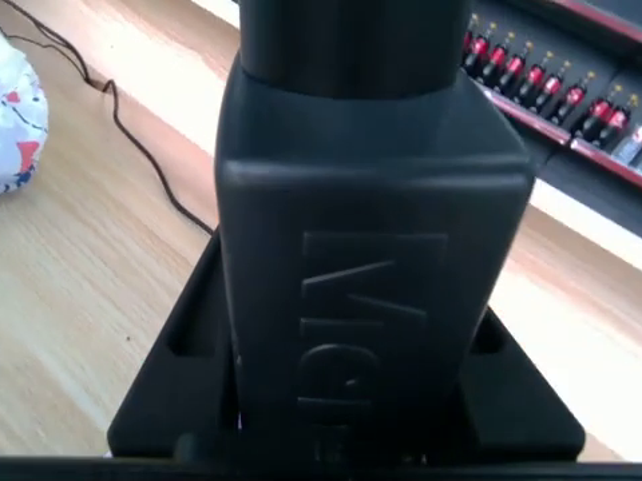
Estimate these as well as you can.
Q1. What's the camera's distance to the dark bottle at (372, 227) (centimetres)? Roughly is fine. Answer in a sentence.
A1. Along the camera's viewing axis, the dark bottle at (372, 227) is 5 cm out.

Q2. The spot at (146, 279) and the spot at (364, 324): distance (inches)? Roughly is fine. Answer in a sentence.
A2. The vector from the spot at (146, 279) to the spot at (364, 324) has a length of 10 in.

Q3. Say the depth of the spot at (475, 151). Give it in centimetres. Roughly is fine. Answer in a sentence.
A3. Along the camera's viewing axis, the spot at (475, 151) is 5 cm out.

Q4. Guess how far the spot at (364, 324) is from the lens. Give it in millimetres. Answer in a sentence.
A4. The spot at (364, 324) has a depth from the camera of 64 mm.

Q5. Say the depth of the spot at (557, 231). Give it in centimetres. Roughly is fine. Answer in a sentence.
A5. The distance between the lens and the spot at (557, 231) is 43 cm.

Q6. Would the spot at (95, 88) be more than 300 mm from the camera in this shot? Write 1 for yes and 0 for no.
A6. 1

